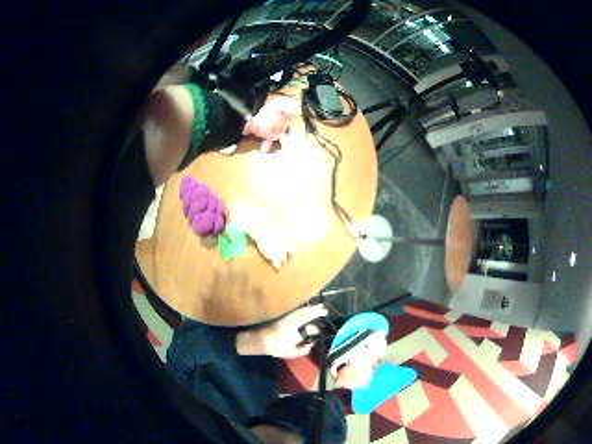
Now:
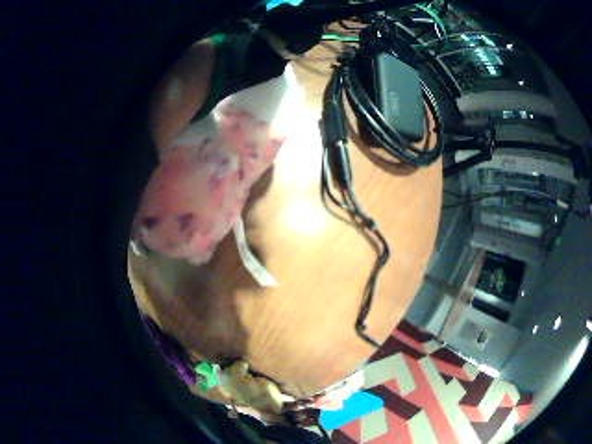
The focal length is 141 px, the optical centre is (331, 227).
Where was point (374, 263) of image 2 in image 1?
[335, 158]
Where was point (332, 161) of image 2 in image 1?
[308, 125]
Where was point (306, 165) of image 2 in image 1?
[300, 126]
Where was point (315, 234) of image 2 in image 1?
[306, 144]
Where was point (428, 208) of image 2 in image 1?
[362, 140]
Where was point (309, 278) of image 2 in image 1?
[307, 159]
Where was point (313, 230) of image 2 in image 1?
[306, 143]
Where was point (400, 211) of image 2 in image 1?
[342, 140]
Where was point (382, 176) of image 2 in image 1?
[329, 128]
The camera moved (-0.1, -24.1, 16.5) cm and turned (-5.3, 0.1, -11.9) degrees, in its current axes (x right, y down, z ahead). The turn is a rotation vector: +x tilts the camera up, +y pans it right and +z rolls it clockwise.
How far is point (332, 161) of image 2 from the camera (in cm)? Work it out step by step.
Match in image 1: (308, 125)
Lens distortion: too large to triangulate
Depth ≈ 11.9 cm
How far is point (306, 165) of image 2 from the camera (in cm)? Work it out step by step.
Match in image 1: (300, 126)
Lens distortion: too large to triangulate
Depth ≈ 10.9 cm
